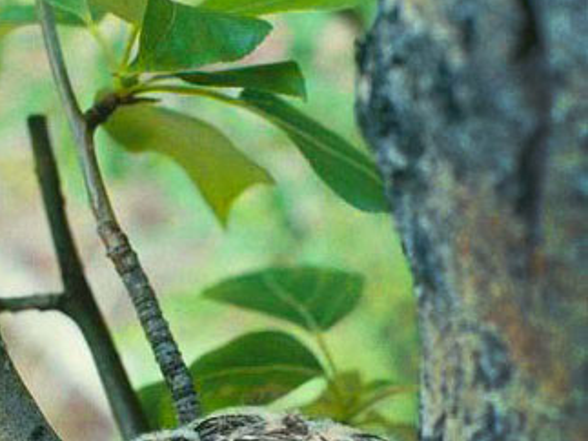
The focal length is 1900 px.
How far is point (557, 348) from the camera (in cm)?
26.3
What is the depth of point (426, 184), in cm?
26.5
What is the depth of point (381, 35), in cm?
26.5
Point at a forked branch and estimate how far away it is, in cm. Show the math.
Pixel: (79, 290)
Endpoints: (28, 119), (130, 436)
Size in the image = sqrt((130 - 28)^2 + (436 - 119)^2) = 333 px
Real size ≈ 7.0 cm
Depth = focal length * real size / size in the image = 1900 * 7.0 / 333 = 39.9 cm
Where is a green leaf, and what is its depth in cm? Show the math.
Pixel: (190, 152)
Endpoints: (117, 110), (270, 183)
Size in the image = sqrt((270 - 117)^2 + (183 - 110)^2) = 170 px
Real size ≈ 3.6 cm
Depth = focal length * real size / size in the image = 1900 * 3.6 / 170 = 40.2 cm
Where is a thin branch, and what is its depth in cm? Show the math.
Pixel: (119, 237)
Endpoints: (39, 0), (188, 420)
Size in the image = sqrt((188 - 39)^2 + (420 - 0)^2) = 446 px
Real size ≈ 8.5 cm
Depth = focal length * real size / size in the image = 1900 * 8.5 / 446 = 36.2 cm
